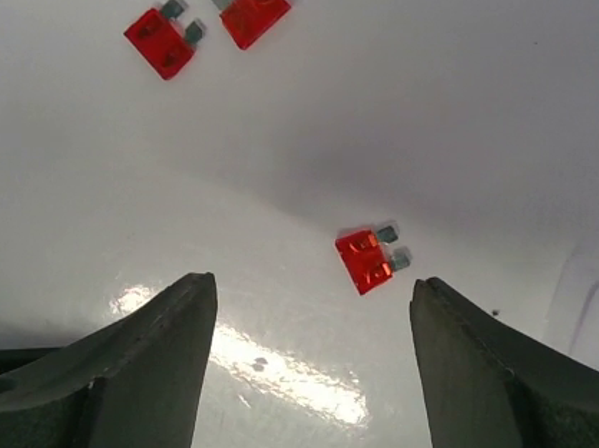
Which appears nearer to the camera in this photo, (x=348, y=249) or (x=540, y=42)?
(x=540, y=42)

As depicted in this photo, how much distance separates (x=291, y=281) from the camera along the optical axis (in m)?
0.183

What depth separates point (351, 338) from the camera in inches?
7.28

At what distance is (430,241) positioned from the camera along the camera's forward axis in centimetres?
17.2

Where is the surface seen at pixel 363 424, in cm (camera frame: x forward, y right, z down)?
(19.3, 2.2, 6.9)

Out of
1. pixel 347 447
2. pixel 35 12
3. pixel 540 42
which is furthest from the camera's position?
pixel 347 447

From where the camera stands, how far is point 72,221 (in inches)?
7.48

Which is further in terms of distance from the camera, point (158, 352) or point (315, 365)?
point (315, 365)

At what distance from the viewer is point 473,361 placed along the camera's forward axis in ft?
0.301

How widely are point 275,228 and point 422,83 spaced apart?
0.063 m

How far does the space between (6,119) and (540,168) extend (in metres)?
0.168

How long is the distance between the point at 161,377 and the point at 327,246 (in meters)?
0.087

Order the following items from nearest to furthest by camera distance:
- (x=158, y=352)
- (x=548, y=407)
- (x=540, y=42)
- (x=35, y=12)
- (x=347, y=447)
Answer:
1. (x=548, y=407)
2. (x=158, y=352)
3. (x=540, y=42)
4. (x=35, y=12)
5. (x=347, y=447)

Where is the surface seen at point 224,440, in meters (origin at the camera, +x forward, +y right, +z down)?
(0.203, -0.027, 0.078)

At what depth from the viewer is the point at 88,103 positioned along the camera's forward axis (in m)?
0.179

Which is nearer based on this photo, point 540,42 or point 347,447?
point 540,42

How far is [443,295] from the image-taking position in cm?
12.2

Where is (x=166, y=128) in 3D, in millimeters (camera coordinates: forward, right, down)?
(176, -41, -30)

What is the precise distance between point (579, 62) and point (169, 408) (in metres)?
0.137

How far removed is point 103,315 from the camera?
19.8cm

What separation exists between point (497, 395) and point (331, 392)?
118 mm

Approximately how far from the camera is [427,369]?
12.8 cm

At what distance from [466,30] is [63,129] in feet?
0.417
